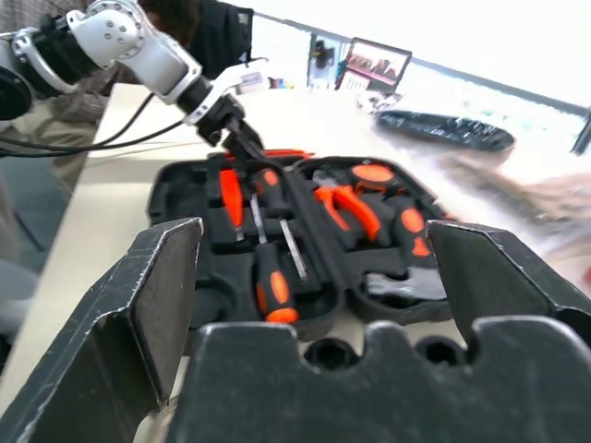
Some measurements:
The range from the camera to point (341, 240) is 32.3 cm.
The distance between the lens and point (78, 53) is 35.4 cm.
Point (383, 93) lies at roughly 86.0 cm from the camera.
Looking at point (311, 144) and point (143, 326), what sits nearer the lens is point (143, 326).
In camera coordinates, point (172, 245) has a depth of 7.9 cm.
